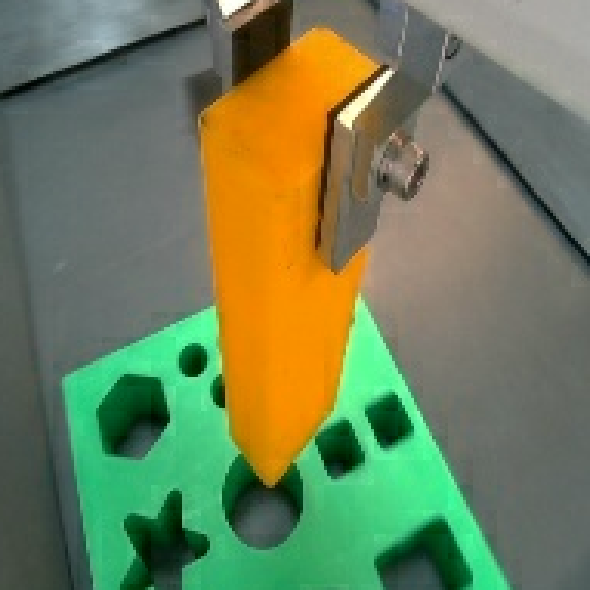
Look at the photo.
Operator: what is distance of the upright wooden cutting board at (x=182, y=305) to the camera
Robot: I don't see an upright wooden cutting board.
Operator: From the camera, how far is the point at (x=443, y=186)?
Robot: Roughly 51.7 centimetres
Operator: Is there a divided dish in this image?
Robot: Nope
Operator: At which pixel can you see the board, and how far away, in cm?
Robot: (x=430, y=480), 32.5 centimetres
